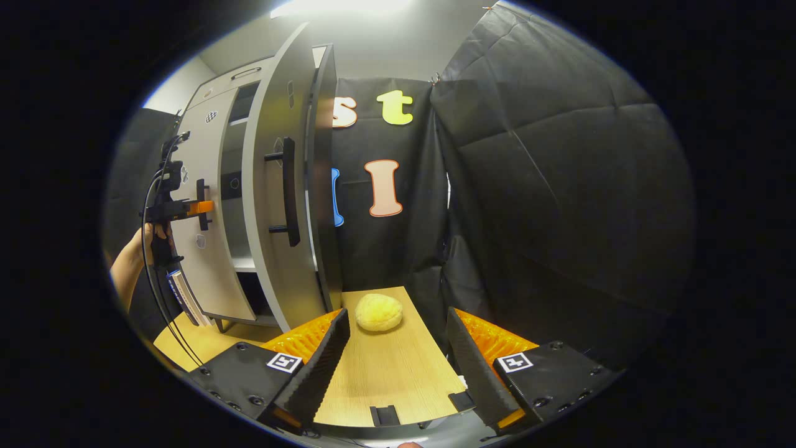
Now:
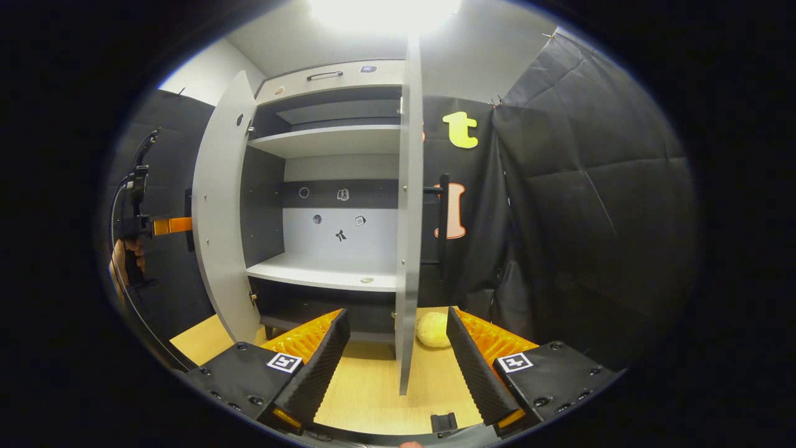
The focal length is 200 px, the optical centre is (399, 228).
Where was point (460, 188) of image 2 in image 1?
[393, 164]
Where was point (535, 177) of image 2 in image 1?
[467, 146]
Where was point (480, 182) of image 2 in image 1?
[416, 157]
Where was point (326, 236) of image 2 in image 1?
hidden
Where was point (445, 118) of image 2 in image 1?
[379, 97]
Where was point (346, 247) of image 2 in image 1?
hidden
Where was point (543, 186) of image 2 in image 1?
[475, 154]
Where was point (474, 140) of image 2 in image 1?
[409, 117]
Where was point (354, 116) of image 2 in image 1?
hidden
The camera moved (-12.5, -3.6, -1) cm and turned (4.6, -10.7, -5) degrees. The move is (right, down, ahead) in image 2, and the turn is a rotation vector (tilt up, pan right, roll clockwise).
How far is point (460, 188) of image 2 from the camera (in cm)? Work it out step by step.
In image 1: (393, 164)
Lens distortion: too large to triangulate
Depth by eye ~ 93.3 cm
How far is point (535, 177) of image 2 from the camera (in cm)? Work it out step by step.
In image 1: (467, 146)
Lens distortion: too large to triangulate
Depth by eye ~ 59.6 cm
